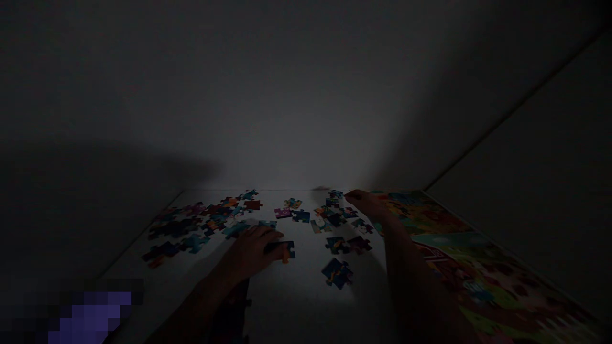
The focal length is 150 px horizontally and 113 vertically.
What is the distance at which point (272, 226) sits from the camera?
0.387 m

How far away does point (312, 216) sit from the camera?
16.91 inches

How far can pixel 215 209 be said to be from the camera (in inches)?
16.68

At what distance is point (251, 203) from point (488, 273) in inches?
24.15

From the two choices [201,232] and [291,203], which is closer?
[201,232]

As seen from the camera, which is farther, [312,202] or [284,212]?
[312,202]

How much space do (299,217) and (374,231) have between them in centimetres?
21.0

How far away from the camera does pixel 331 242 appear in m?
0.363

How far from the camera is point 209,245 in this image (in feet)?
1.083

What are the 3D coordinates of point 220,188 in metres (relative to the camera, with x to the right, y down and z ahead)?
(-0.276, 0.069, 0.496)

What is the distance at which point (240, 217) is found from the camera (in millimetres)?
403

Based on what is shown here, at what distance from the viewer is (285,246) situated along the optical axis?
32.3cm

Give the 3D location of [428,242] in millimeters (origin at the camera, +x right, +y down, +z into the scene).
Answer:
(330, 244, 392)

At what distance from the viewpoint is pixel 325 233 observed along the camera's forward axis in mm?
382

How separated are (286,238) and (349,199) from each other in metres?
0.207

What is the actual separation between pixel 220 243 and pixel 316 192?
334 millimetres

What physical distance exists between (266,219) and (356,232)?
0.806 feet

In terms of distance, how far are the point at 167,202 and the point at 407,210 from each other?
74.8cm

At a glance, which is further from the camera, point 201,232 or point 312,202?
point 312,202

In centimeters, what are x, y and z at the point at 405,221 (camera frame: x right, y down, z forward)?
(30.9, 19.4, 45.0)

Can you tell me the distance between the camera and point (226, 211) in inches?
16.55
